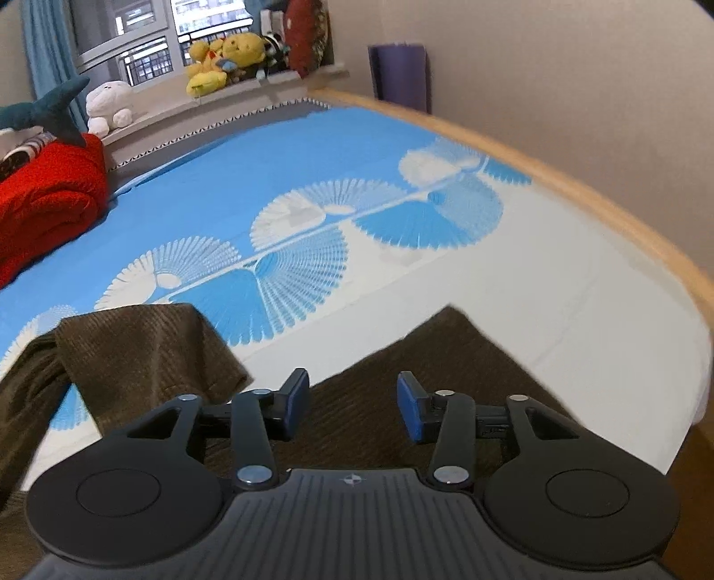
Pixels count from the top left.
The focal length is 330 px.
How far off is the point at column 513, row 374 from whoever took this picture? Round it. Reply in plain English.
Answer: Close to 29 centimetres.
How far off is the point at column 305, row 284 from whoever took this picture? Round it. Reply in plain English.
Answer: Close to 41 centimetres.
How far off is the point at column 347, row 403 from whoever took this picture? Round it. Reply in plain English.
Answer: Close to 29 centimetres.
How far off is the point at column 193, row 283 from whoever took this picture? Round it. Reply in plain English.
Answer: Close to 44 centimetres.
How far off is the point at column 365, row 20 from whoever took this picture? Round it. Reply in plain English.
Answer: Close to 100 centimetres.
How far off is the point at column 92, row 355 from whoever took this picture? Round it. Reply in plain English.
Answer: Close to 31 centimetres.
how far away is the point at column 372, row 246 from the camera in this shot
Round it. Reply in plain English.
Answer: The camera is 45 centimetres from the point at column 372, row 246.
